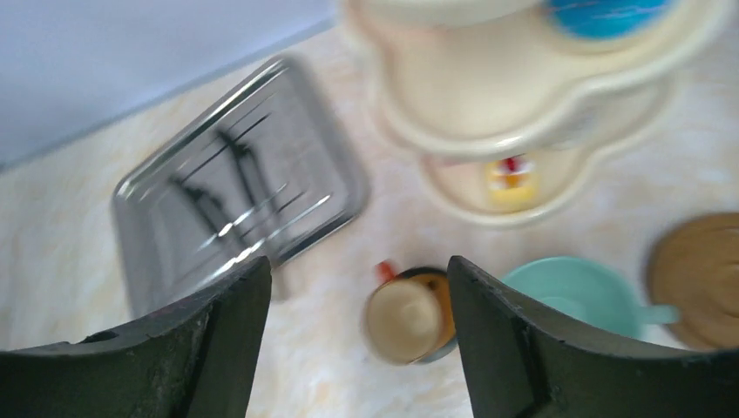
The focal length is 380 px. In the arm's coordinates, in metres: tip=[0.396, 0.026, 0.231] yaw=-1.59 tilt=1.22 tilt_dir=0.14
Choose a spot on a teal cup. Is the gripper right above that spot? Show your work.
Teal cup: at (571, 283)
Going straight down, the gripper lands at: (458, 304)
Gap right in the picture ≈ 0.091 m
Gap up in the picture ≈ 0.010 m
Picture right, in the arm's axes = (cos(yaw), sin(yaw)) = (cos(-1.59), sin(-1.59)) = (-0.019, -1.000)
Picture up, in the arm's axes = (-sin(yaw), cos(yaw)) = (1.000, -0.019)
Move = gap right · picture right + gap up · picture up = 0.091 · (-0.019, -1.000) + 0.010 · (1.000, -0.019) = (0.008, -0.091) m
New position = tip + move = (0.396, 0.026) + (0.008, -0.091) = (0.404, -0.065) m
Length of the move = √(0.008² + (-0.091)²) = 0.091 m
Lined up (within 0.02 m)? 0.091 ≥ 0.02, so no
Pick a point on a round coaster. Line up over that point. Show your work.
Round coaster: at (694, 261)
Going straight down, the gripper lands at: (458, 304)
Gap right in the picture ≈ 0.179 m
Gap up in the picture ≈ 0.024 m
Picture right, in the arm's axes = (cos(yaw), sin(yaw)) = (cos(-1.59), sin(-1.59)) = (-0.019, -1.000)
Picture up, in the arm's axes = (-sin(yaw), cos(yaw)) = (1.000, -0.019)
Move = gap right · picture right + gap up · picture up = 0.179 · (-0.019, -1.000) + 0.024 · (1.000, -0.019) = (0.021, -0.179) m
New position = tip + move = (0.396, 0.026) + (0.021, -0.179) = (0.417, -0.153) m
Length of the move = √(0.021² + (-0.179)²) = 0.180 m
Lined up before moving (within 0.02 m)? 0.180 ≥ 0.02, so no
